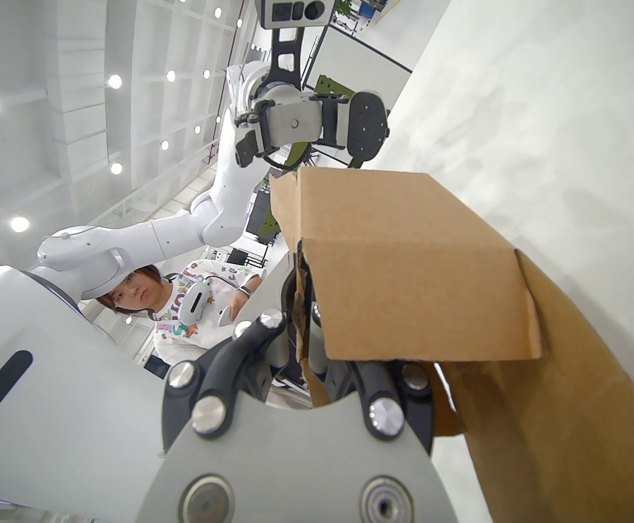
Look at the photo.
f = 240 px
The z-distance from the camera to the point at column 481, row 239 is 0.086 m.
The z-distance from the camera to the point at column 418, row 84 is 0.390 m.
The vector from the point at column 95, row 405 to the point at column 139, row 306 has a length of 0.519 m.
